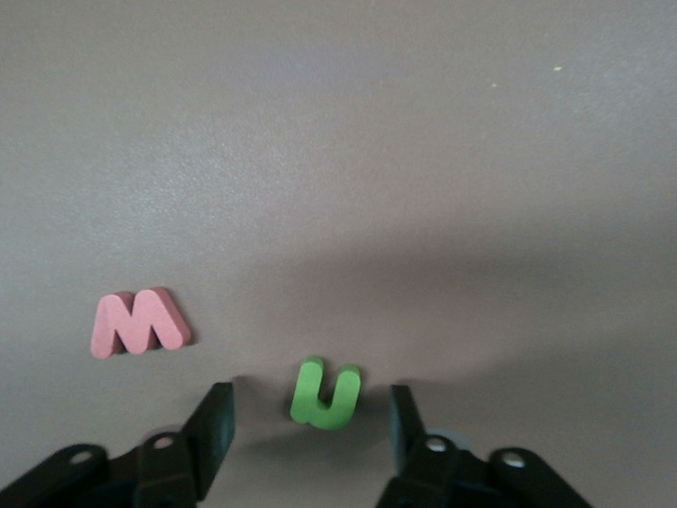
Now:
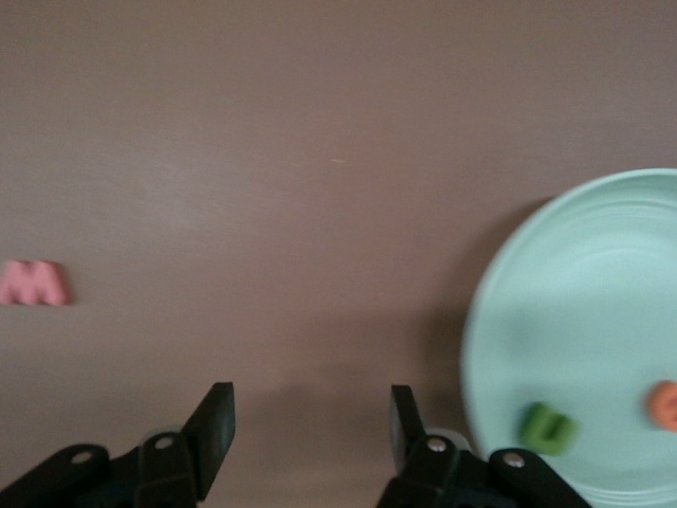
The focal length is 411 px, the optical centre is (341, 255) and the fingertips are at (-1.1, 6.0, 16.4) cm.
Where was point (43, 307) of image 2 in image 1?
[160, 353]
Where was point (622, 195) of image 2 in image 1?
out of view
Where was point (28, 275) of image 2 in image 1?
[131, 312]
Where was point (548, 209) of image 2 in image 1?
out of view
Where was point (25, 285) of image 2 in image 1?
[132, 326]
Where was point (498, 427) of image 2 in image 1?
out of view
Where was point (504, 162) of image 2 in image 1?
out of view
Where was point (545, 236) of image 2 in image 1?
out of view
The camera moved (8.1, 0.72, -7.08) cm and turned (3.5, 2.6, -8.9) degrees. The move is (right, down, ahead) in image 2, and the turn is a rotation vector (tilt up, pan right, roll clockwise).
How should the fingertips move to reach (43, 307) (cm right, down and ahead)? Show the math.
Same point in image 1: (160, 353)
Lens distortion: small
Without the rotation = (160, 353) rotated by (-3.5, -2.6, 8.9) degrees = (119, 350)
Parallax in x = 119 - 43 = 76 px
Pixels from centre = 119 - 341 = -222 px
Depth = (focal length * move right - pixels from centre * move ahead) / parallax = (411 * 8.1 - (-222) * (-7.08)) / 76 = (3329.1 - 1571.76) / 76 = 1757.34 / 76 = 23.1 cm
Right of the camera: about -16.9 cm
Down from the camera: about 3.0 cm
From the fingertips = (right, down, depth) - fingertips = (-16.9, 3.0, 23.1) - (-1.1, 6.0, 16.4) = (-15.8, -3.0, 6.7) cm
If I closed now, would that point be between the fingertips? no
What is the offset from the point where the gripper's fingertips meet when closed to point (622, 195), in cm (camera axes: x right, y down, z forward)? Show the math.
Same point in image 1: out of view, so can't triangulate
Depth: about 21.4 cm
Right of the camera: about 14.8 cm
Down from the camera: about -3.2 cm
From the fingertips = (right, down, depth) - fingertips = (14.8, -3.2, 21.4) - (-1.1, 6.0, 16.4) = (15.9, -9.2, 5.0) cm
If I closed now, would that point be between the fingertips? no
